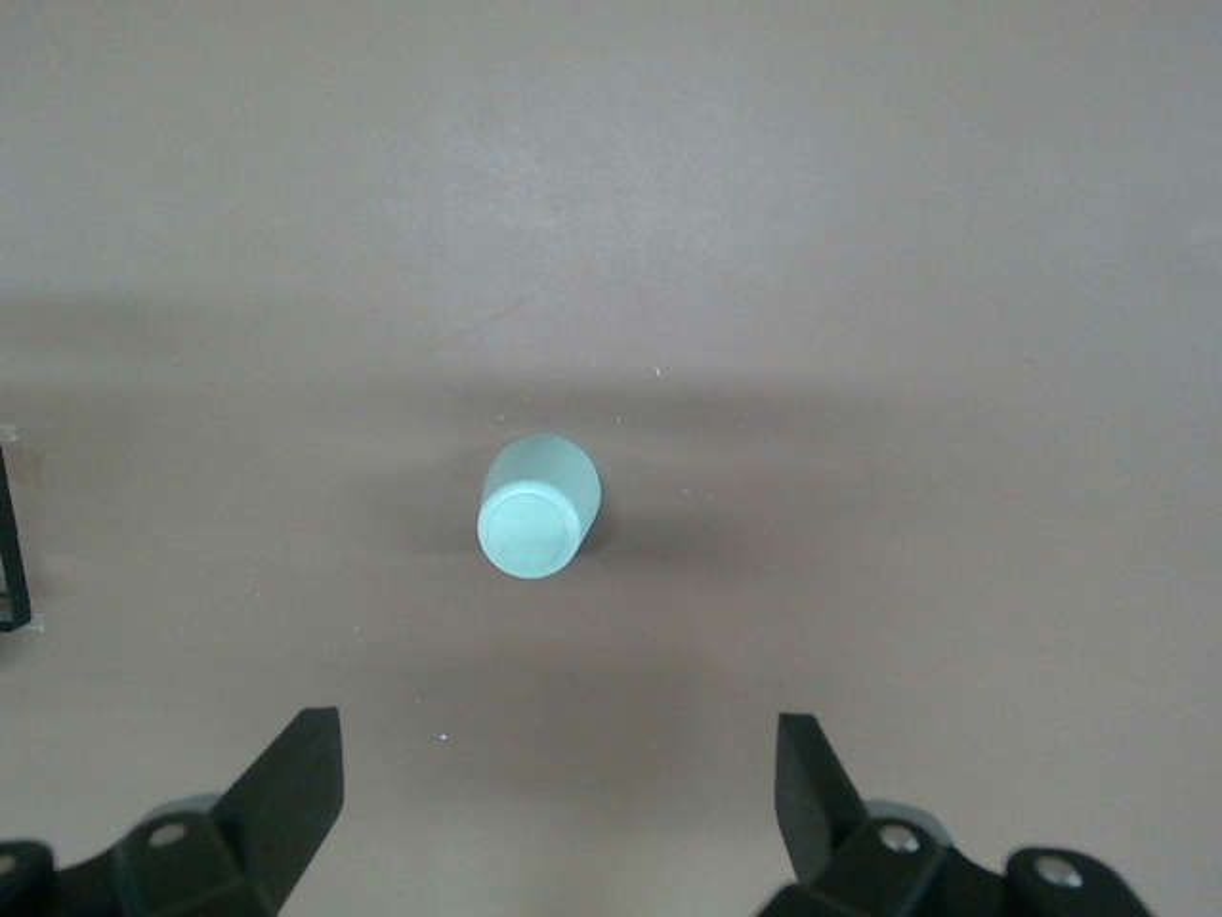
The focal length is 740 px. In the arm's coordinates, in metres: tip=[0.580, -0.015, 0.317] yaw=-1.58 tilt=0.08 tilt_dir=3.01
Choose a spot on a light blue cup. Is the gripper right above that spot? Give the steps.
Light blue cup: at (541, 486)
Going straight down, the gripper lands at: (598, 455)
Offset right in the image ≈ -0.029 m
Offset up in the image ≈ 0.000 m
Image right, in the arm's axes = (cos(yaw), sin(yaw)) = (cos(-1.58), sin(-1.58)) = (-0.009, -1.000)
Image up, in the arm's axes = (-sin(yaw), cos(yaw)) = (1.000, -0.009)
Move = offset right · image right + offset up · image up = -0.029 · (-0.009, -1.000) + 0.000 · (1.000, -0.009) = (0.000, 0.029) m
Target = tip + move = (0.580, -0.015) + (0.000, 0.029) = (0.580, 0.014) m
Length of the move = √(0.000² + 0.029²) = 0.029 m
Lined up (within 0.02 m)? 0.029 ≥ 0.02, so no
